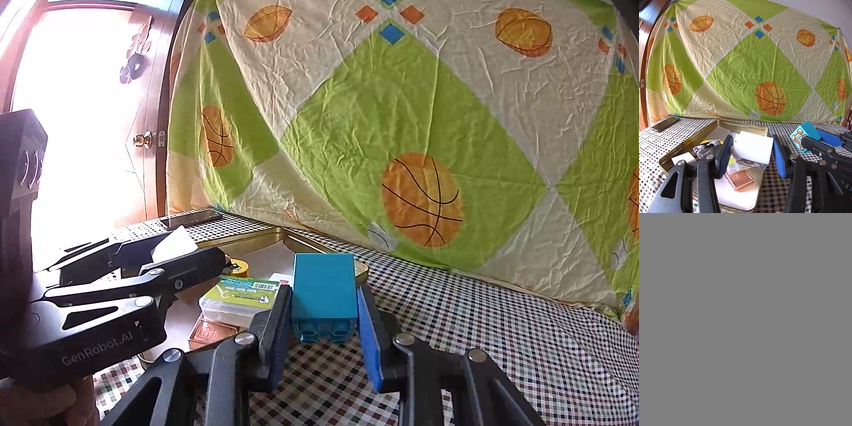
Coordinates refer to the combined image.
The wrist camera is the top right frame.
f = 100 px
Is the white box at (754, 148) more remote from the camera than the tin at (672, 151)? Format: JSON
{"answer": false}

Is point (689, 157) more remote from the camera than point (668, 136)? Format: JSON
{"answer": false}

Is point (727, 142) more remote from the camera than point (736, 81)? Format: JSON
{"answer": false}

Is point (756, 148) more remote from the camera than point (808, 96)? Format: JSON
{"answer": false}

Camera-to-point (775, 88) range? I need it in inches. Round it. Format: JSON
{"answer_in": 17}

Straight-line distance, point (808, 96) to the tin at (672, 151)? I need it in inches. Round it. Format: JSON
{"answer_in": 24}

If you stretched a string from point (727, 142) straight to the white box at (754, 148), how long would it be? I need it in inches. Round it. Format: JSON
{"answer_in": 1}

